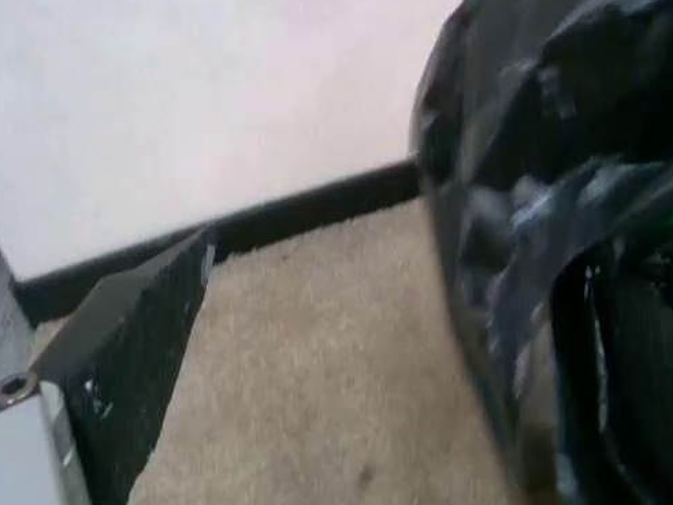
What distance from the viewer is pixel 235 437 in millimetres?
455

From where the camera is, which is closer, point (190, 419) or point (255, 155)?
point (190, 419)

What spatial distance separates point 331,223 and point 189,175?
0.202 meters

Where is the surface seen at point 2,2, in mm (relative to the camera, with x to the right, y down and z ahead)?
(-331, -186, 443)

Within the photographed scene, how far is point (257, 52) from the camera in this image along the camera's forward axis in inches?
20.57

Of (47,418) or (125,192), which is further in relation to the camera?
(125,192)

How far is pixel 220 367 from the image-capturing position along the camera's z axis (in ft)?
1.689

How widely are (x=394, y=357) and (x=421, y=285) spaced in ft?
0.314

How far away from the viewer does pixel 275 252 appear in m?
0.634

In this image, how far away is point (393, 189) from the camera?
2.125ft

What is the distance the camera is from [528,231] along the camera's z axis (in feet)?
0.364

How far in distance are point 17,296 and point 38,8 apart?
279 millimetres

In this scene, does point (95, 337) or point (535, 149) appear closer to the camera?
point (95, 337)

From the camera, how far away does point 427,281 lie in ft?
1.848

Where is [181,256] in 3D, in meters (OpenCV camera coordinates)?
(-0.038, 0.001, 0.109)

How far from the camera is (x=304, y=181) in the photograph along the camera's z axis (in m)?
0.612

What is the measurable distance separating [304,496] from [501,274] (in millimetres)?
344
